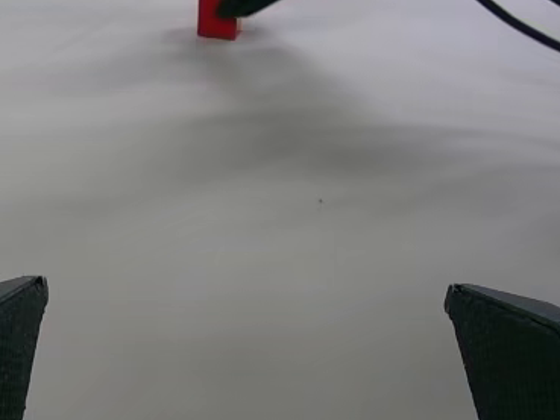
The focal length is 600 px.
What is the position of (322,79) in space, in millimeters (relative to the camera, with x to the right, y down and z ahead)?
(29, -92, 442)

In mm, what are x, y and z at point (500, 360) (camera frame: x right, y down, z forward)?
(31, 22, 88)

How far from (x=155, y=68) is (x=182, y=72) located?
2.1 centimetres

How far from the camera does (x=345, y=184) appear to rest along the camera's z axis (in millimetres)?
327

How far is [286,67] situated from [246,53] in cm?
3.7

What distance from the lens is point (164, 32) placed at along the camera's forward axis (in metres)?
0.51

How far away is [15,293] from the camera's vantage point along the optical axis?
0.08m

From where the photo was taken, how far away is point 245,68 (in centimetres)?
44.9

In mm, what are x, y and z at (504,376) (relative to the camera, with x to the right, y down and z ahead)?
(31, 24, 86)

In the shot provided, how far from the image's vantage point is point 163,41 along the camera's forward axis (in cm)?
48.4

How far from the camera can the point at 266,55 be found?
474mm

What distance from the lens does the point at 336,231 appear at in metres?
0.29

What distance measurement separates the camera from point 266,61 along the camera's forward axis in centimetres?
46.3

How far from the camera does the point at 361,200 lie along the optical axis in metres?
0.32
